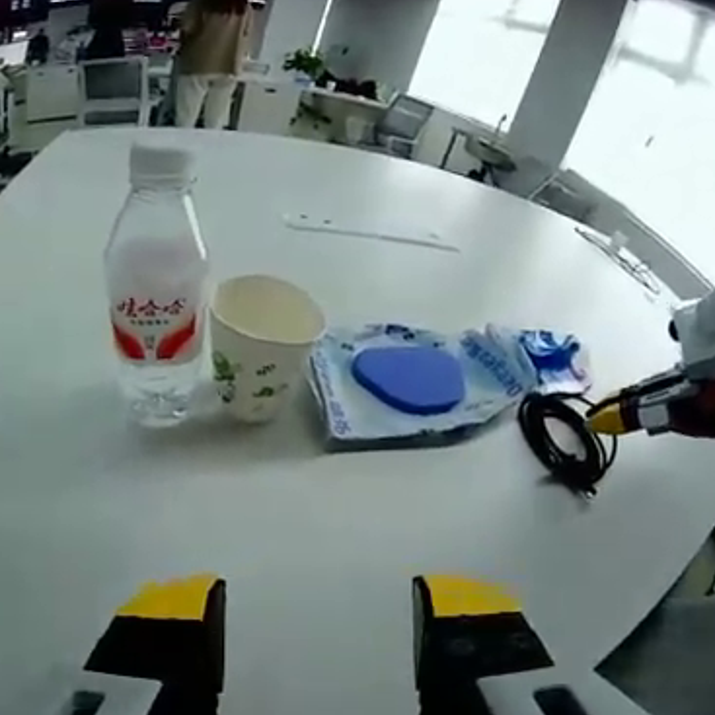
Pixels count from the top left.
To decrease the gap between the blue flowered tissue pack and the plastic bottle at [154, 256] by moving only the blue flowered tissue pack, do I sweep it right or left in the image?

left

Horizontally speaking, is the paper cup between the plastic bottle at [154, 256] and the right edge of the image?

yes

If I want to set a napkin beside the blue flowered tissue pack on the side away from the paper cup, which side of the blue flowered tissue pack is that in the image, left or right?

right

